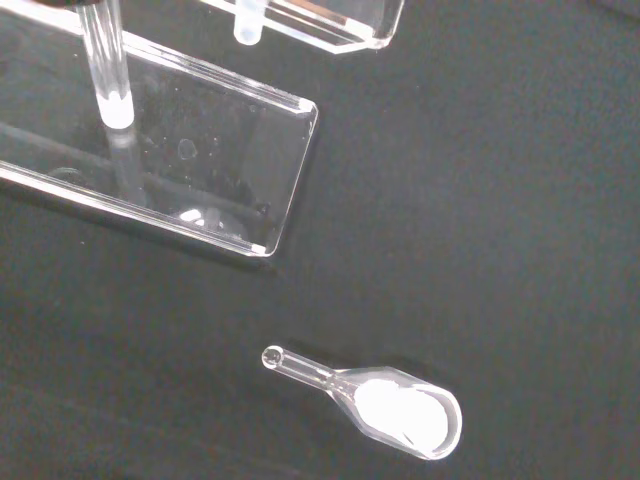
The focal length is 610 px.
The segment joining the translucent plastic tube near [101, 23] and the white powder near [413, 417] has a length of 23 cm.
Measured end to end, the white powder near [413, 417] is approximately 5 cm.
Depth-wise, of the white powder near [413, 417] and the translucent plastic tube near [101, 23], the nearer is the translucent plastic tube.
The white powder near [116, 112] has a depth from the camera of 30 cm.
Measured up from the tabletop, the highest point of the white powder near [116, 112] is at 3 cm.
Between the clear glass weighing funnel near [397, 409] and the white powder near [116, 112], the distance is 20 cm.
